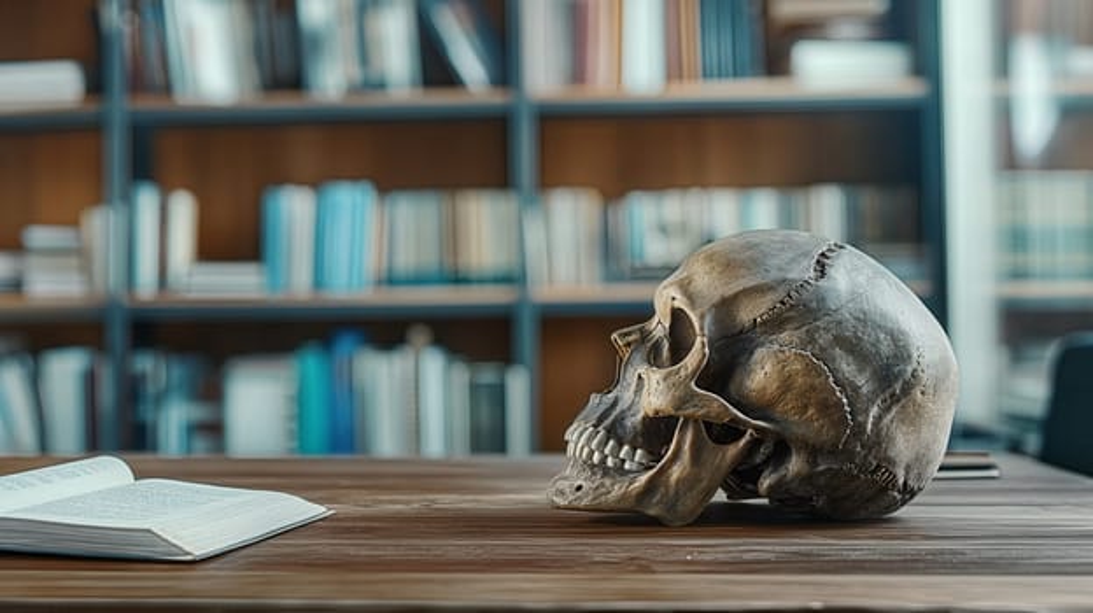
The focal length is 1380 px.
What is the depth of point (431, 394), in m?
2.96
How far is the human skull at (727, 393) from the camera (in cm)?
101.7
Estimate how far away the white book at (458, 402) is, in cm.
296.5
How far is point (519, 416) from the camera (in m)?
2.94
